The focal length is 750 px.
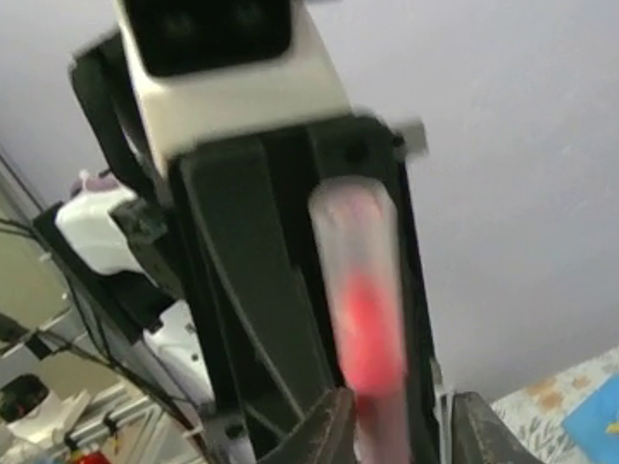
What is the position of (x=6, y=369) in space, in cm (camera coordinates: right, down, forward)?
(-32.8, 15.3, 85.2)

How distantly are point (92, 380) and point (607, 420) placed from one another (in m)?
1.146

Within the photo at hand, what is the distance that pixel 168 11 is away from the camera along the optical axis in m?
0.192

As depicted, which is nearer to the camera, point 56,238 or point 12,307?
point 56,238

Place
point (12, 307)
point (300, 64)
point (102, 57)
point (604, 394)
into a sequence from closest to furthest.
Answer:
point (300, 64) → point (102, 57) → point (604, 394) → point (12, 307)

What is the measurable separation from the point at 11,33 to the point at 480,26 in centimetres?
45.0

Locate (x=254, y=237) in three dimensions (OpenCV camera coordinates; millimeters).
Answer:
(-14, 2, 197)

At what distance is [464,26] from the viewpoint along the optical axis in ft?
2.380

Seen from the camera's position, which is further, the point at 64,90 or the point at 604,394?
the point at 64,90

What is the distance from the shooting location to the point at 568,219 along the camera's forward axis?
0.779 metres

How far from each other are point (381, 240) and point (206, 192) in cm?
8.3

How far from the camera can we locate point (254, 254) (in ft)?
0.645

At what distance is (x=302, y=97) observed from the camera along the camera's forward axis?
21.9 cm

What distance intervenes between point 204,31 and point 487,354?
714 millimetres

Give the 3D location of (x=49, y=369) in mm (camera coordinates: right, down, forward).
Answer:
(-515, 280, 1550)

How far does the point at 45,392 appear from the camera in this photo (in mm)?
1478

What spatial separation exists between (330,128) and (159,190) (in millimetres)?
51

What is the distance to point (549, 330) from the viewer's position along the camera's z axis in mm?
828

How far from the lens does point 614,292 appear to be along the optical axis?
0.802 meters

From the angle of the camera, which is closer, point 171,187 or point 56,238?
point 171,187

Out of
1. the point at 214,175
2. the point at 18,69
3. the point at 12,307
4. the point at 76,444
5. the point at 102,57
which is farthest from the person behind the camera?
the point at 12,307

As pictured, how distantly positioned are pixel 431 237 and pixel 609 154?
0.670 feet

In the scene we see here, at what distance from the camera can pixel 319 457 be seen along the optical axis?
101 mm
